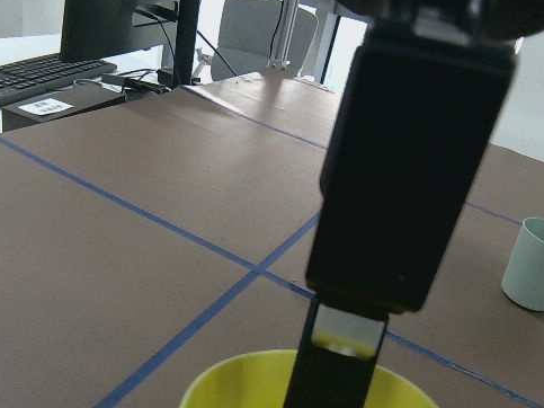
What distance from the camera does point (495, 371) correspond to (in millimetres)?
474

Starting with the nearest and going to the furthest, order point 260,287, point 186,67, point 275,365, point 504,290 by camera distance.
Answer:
point 275,365
point 260,287
point 504,290
point 186,67

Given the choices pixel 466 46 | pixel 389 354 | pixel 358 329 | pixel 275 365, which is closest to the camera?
pixel 466 46

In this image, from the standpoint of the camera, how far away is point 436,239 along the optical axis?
4.28 inches

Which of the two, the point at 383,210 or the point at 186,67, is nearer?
the point at 383,210

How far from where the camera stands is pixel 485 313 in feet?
1.817

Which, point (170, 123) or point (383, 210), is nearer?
point (383, 210)

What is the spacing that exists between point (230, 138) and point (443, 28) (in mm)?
750

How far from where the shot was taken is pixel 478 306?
56.4 centimetres

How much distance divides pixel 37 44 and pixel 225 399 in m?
1.450

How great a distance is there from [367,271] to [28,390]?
0.319 metres

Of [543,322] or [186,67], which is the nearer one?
[543,322]

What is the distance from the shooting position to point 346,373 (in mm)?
135

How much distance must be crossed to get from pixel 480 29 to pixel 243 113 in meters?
0.873

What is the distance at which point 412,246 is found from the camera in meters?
0.111

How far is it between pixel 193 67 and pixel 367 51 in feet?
3.544

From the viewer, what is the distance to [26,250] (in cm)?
47.9

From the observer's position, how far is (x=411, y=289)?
11.3 centimetres

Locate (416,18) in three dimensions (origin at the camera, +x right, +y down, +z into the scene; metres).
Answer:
(0.028, -0.037, 0.105)

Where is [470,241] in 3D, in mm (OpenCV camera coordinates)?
(265, 51, 701)

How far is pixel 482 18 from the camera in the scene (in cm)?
10.6

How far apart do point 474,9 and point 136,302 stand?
398 mm

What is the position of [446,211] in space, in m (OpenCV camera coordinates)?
(0.035, 0.002, 0.106)
